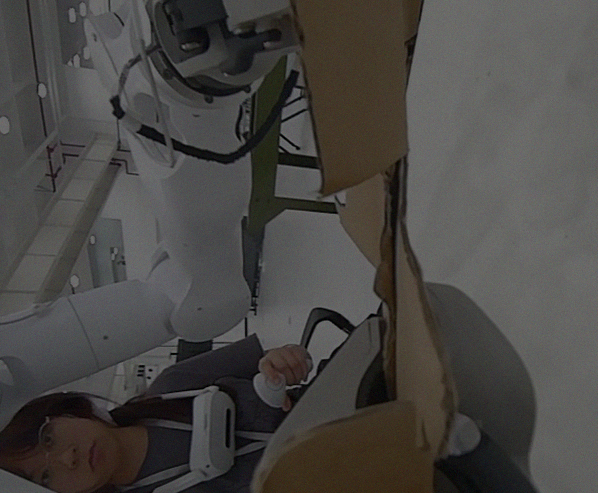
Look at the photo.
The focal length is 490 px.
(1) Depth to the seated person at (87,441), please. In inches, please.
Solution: 31.1 inches.
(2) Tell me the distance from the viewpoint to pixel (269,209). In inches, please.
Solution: 45.4 inches.
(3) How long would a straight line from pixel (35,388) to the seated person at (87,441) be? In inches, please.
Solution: 11.7 inches.
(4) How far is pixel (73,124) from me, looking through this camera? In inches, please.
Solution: 282.7 inches.
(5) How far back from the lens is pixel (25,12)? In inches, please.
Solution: 272.5 inches.
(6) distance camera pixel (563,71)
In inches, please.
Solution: 13.4 inches.
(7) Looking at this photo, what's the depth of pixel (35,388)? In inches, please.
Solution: 21.4 inches.
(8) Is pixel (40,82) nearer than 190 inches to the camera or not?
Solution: No.
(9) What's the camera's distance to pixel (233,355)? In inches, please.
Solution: 39.4 inches.
